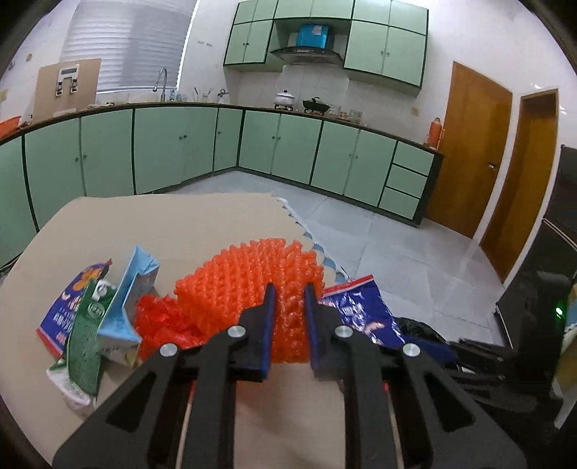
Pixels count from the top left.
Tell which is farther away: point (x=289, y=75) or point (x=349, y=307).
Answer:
Point (x=289, y=75)
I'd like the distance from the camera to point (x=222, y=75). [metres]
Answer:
2.20 m
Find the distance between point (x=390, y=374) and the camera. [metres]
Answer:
0.06 m
